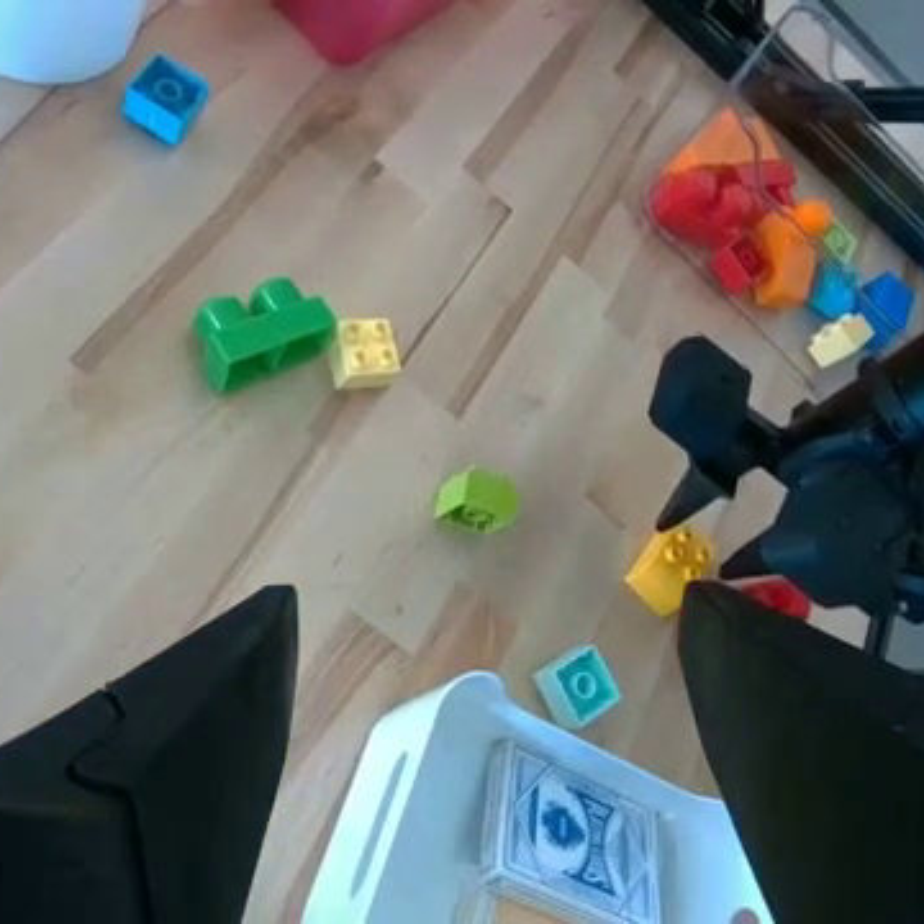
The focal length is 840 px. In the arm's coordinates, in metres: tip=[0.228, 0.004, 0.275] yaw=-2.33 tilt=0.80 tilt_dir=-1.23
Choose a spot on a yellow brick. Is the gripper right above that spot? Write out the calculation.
Yellow brick: at (365, 360)
Spot straight below the gripper: (162, 718)
Offset right in the image: about 0.081 m
Offset up in the image: about 0.180 m
Image right, in the arm's axes = (cos(yaw), sin(yaw)) = (cos(-2.33), sin(-2.33)) = (-0.688, -0.725)
Image up, in the arm's axes = (-sin(yaw), cos(yaw)) = (0.725, -0.688)
Move = offset right * image right + offset up * image up = 0.081 * (-0.688, -0.725) + 0.180 * (0.725, -0.688) = (0.075, -0.183) m
Target = tip + move = (0.228, 0.004) + (0.075, -0.183) = (0.303, -0.179) m
Distance to move = sqrt(0.075^2 + (-0.183)^2) = 0.198 m
Lined up (within 0.02 m)? 0.198 >= 0.02, so no
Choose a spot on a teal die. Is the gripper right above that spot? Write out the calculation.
Teal die: at (576, 681)
Spot straight below the gripper: (162, 718)
Offset right in the image: about 0.204 m
Offset up in the image: about 0.023 m
Image right, in the arm's axes = (cos(yaw), sin(yaw)) = (cos(-2.33), sin(-2.33)) = (-0.688, -0.725)
Image up, in the arm's axes = (-sin(yaw), cos(yaw)) = (0.725, -0.688)
Move = offset right * image right + offset up * image up = 0.204 * (-0.688, -0.725) + 0.023 * (0.725, -0.688) = (-0.124, -0.164) m
Target = tip + move = (0.228, 0.004) + (-0.124, -0.164) = (0.104, -0.160) m
Distance to move = sqrt((-0.124)^2 + (-0.164)^2) = 0.206 m
Lined up (within 0.02 m)? 0.206 >= 0.02, so no
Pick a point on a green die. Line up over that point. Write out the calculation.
Green die: at (478, 504)
Spot straight below the gripper: (162, 718)
Offset right in the image: about 0.142 m
Offset up in the image: about 0.107 m
Image right, in the arm's axes = (cos(yaw), sin(yaw)) = (cos(-2.33), sin(-2.33)) = (-0.688, -0.725)
Image up, in the arm's axes = (-sin(yaw), cos(yaw)) = (0.725, -0.688)
Move = offset right * image right + offset up * image up = 0.142 * (-0.688, -0.725) + 0.107 * (0.725, -0.688) = (-0.020, -0.177) m
Target = tip + move = (0.228, 0.004) + (-0.020, -0.177) = (0.208, -0.173) m
Distance to move = sqrt((-0.020)^2 + (-0.177)^2) = 0.178 m
Lined up to begin with (within 0.02 m)? 0.178 >= 0.02, so no
